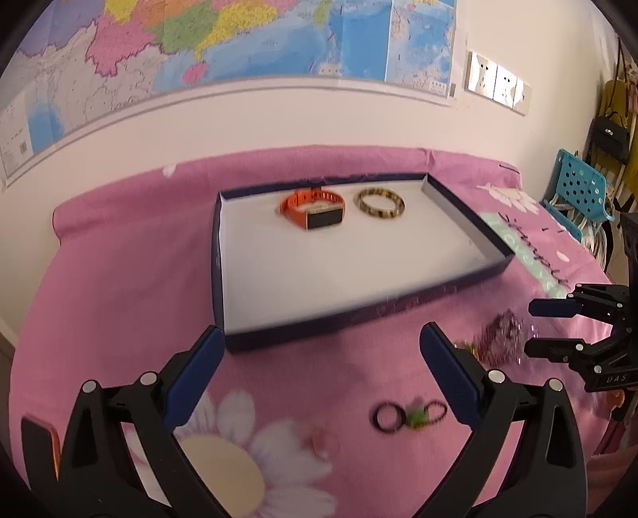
[INFO] the spot at pixel column 504, row 283 / the pink cloth @ column 120, row 279 distance: 42.3 centimeters
